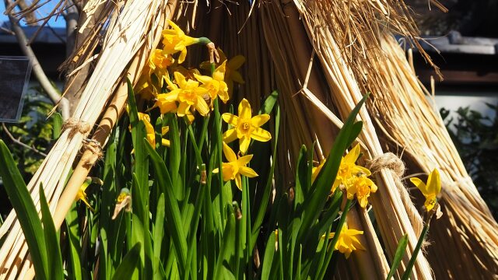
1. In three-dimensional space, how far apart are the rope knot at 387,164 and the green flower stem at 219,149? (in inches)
They're about 7.6 inches apart.
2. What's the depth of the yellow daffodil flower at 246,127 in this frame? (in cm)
Depth: 96.6 centimeters.
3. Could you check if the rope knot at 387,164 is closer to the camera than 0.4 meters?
no
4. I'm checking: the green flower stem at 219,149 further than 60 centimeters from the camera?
yes
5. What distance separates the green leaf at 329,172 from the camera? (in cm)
Maybe 89.8 centimeters.
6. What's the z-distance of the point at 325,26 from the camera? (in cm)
The camera is 100.5 centimeters from the point at 325,26.
